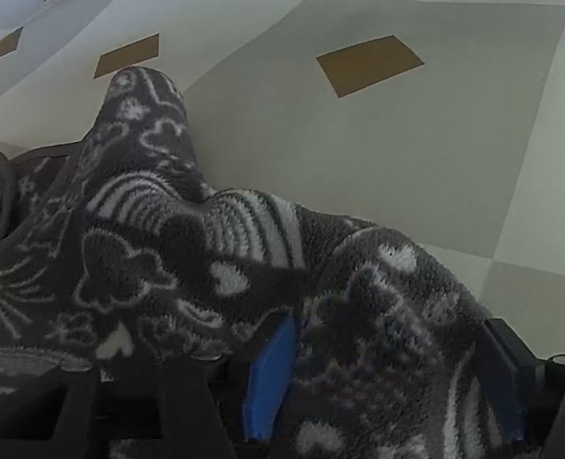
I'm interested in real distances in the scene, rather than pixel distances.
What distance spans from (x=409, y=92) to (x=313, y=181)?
0.061 meters

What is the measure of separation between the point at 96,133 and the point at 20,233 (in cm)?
5.5

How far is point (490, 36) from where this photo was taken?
10.47 inches

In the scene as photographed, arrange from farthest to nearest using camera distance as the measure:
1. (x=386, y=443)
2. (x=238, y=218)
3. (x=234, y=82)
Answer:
1. (x=234, y=82)
2. (x=238, y=218)
3. (x=386, y=443)

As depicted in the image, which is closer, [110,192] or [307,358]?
[307,358]

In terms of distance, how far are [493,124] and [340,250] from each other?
0.091m

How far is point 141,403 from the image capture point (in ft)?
0.291

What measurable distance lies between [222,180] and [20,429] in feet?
0.586

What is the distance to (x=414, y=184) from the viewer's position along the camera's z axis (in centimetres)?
21.7

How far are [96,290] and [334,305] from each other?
7.8cm

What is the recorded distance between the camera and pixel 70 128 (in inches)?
12.43

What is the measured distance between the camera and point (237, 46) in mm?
334

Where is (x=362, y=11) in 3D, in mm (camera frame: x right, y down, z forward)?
(45, -130, 335)

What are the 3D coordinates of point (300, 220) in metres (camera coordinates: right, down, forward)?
(0.006, -0.003, 0.194)

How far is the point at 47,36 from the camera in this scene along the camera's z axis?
43.3 centimetres

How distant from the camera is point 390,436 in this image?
14.7 centimetres

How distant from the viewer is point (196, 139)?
27.0 cm

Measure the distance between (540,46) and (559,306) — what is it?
0.140 m

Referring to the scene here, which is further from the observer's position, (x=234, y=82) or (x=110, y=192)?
(x=234, y=82)

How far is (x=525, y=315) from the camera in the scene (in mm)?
172

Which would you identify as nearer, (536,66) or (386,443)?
(386,443)

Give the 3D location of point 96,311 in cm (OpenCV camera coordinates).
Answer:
(-6.1, 2.7, 18.5)

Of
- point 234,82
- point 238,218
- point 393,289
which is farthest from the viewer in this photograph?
point 234,82
